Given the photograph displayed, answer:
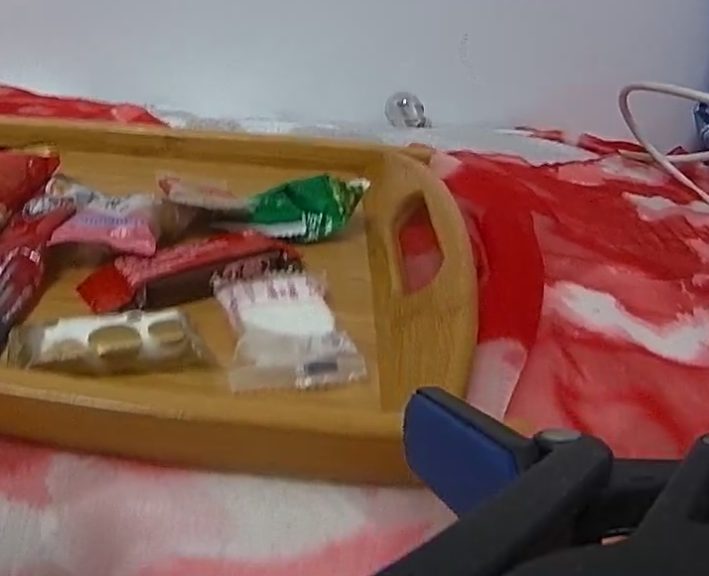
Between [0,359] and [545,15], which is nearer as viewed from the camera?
[0,359]

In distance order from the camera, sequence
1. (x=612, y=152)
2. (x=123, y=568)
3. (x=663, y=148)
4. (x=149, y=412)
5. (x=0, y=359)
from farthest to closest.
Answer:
(x=663, y=148) → (x=612, y=152) → (x=0, y=359) → (x=149, y=412) → (x=123, y=568)

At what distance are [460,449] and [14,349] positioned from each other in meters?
0.176

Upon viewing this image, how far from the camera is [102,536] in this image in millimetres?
194

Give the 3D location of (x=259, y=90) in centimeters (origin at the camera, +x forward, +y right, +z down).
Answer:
(62.6, -8.0, -17.1)

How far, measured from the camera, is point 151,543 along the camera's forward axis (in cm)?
19.5

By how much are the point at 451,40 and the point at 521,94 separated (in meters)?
0.084

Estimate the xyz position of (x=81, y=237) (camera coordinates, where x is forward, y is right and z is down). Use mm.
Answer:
(281, -108, -19)

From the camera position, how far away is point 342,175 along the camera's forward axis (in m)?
0.422

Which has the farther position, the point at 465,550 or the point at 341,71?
the point at 341,71

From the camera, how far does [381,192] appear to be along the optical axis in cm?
38.2

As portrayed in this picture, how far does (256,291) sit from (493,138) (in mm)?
400

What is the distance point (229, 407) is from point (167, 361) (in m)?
0.041

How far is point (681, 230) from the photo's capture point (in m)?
0.462

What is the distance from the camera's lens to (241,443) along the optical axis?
0.213 meters

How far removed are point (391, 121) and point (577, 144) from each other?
0.166 metres

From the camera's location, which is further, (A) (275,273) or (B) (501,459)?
(A) (275,273)

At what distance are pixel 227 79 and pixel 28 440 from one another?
1.526 feet

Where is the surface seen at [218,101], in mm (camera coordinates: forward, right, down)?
(627, -117, -163)

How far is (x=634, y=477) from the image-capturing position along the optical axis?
93 mm

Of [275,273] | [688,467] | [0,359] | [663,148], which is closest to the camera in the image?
[688,467]

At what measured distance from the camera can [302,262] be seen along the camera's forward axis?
12.56 inches

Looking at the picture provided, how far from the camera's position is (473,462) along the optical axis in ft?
0.376
